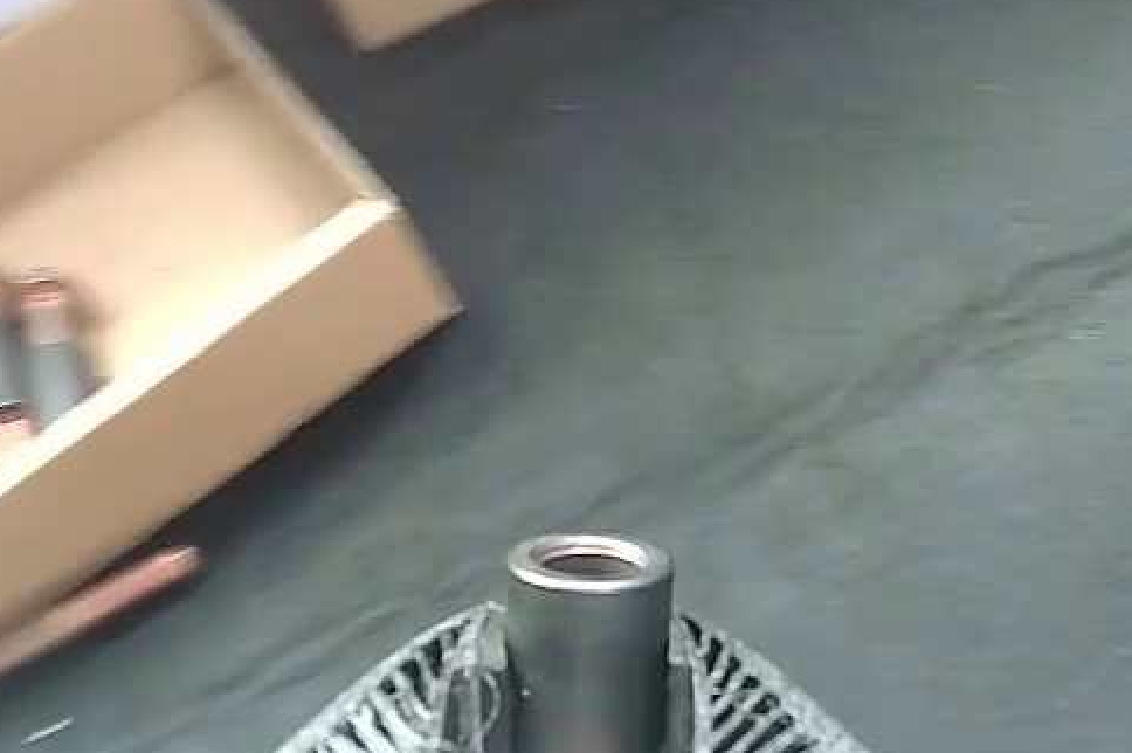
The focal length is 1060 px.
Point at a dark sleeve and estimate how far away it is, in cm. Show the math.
Pixel: (585, 726)
Edge pixels: (511, 699), (667, 716)
Apparent size = sqrt((667 - 511)^2 + (716 - 699)^2) = 157 px
Physical size ≈ 1.8 cm
Distance from the camera = focal length * physical size / apparent size = 1060 * 1.8 / 157 = 12.2 cm
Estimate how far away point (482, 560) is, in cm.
25.1
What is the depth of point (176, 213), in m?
0.32
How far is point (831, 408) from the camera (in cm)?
24.8
